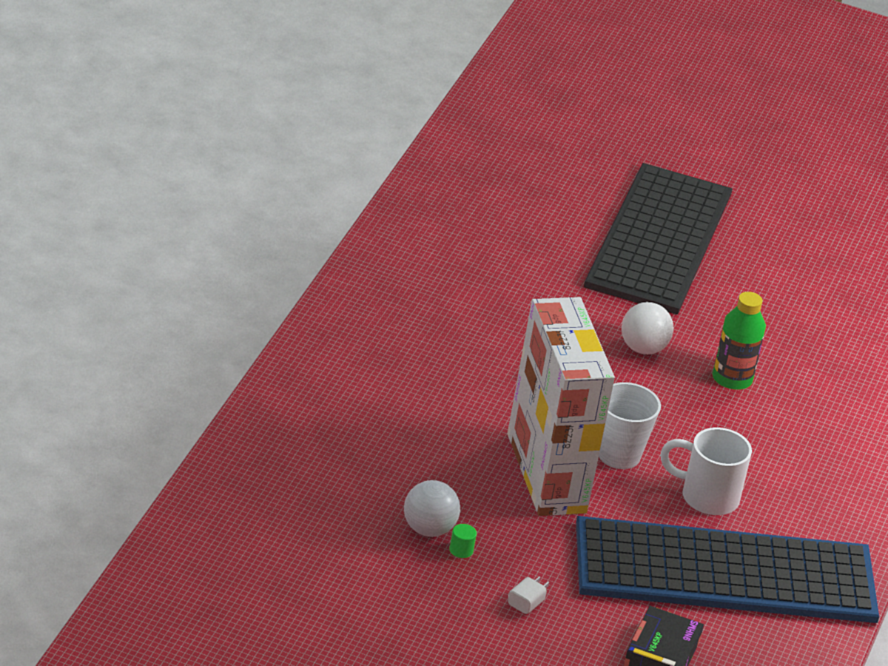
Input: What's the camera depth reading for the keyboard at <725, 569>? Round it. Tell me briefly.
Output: 4.1m from the camera.
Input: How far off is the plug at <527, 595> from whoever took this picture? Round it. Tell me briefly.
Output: Roughly 4.0m from the viewpoint.
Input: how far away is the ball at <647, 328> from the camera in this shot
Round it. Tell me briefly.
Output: Around 4.4m.
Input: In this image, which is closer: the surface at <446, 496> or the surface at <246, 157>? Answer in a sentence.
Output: The closer one is the surface at <446, 496>.
